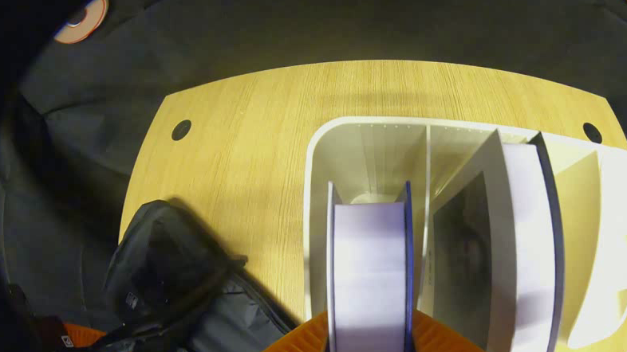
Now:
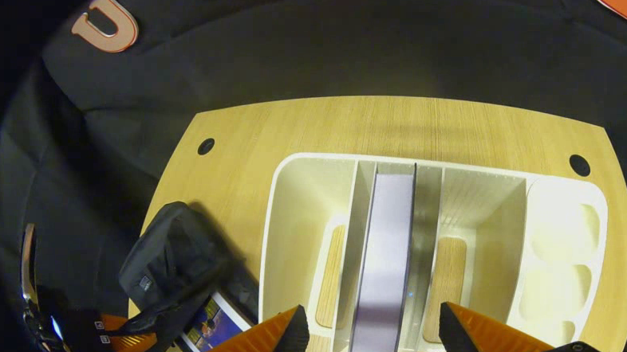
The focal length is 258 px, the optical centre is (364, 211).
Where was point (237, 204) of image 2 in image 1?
[227, 196]
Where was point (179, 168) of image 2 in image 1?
[152, 159]
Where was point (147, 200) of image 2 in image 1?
[120, 202]
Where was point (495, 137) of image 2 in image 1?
[514, 105]
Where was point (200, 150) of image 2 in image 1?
[175, 136]
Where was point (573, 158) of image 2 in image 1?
[586, 126]
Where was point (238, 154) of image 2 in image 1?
[222, 135]
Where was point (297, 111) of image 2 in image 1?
[289, 80]
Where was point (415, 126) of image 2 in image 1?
[431, 92]
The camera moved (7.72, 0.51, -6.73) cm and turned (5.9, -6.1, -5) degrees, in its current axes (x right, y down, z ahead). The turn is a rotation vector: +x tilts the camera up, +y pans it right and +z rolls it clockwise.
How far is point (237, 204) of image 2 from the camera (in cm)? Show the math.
Match in image 1: (227, 196)
Lens distortion: too large to triangulate
Estimated depth ≈ 47.2 cm
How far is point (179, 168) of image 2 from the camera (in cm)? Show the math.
Match in image 1: (152, 159)
Lens distortion: too large to triangulate
Estimated depth ≈ 56.7 cm
